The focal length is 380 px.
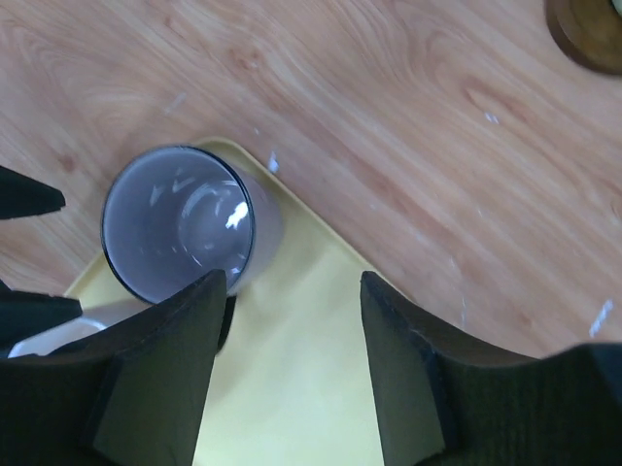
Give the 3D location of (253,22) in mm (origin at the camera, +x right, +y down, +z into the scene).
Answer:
(-42, -159, 288)

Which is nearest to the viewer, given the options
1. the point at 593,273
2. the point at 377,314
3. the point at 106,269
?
the point at 377,314

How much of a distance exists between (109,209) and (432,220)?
0.209 m

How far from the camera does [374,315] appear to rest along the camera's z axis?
0.117 metres

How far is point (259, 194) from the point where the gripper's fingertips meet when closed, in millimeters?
94

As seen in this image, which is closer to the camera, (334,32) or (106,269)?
(334,32)

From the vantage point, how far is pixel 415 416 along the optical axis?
2.92 inches

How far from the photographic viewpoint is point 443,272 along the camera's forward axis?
10.58 inches

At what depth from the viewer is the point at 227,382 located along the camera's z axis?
289 millimetres

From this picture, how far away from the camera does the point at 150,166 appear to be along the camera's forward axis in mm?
213

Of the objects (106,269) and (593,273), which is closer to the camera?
(593,273)

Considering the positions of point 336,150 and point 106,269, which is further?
point 106,269

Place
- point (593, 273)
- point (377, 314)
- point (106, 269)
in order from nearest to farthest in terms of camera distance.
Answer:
point (377, 314) → point (593, 273) → point (106, 269)

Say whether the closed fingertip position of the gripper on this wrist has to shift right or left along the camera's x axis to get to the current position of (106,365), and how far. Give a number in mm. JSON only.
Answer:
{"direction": "left", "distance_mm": 26}

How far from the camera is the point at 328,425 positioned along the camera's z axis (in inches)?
10.94

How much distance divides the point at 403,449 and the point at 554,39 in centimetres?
29.0

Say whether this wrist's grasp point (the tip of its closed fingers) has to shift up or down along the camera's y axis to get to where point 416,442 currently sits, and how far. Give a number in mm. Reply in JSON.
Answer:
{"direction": "down", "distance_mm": 23}

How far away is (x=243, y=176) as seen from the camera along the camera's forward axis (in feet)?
0.725

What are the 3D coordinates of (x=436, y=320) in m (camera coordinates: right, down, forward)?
(0.032, 0.023, 0.094)

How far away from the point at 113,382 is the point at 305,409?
0.245 meters

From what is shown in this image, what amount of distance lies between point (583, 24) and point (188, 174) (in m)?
0.277

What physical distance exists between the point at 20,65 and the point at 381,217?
32.5 centimetres

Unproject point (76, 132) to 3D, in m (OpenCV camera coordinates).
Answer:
(-0.191, -0.081, 0.309)

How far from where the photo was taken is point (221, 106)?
29.2 cm

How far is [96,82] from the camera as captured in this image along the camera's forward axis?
0.306m

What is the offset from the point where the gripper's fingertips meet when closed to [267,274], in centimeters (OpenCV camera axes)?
(-2.4, 1.3, 13.6)

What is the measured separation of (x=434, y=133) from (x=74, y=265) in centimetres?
30.3
